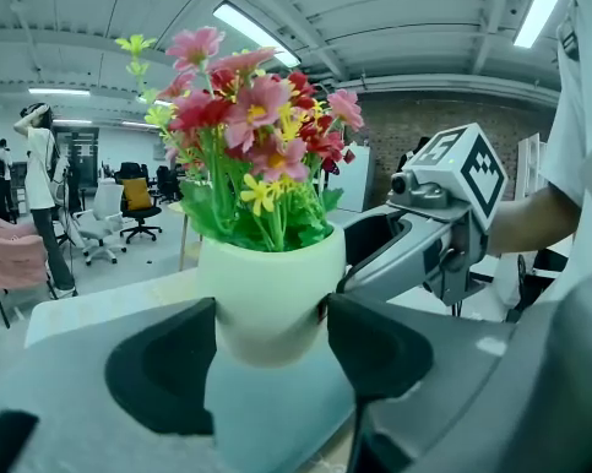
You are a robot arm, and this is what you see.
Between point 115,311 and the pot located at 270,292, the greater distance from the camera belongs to point 115,311.
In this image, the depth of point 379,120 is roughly 2.5 metres.
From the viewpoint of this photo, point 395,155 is 2.5 metres away.
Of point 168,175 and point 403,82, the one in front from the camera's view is point 403,82.
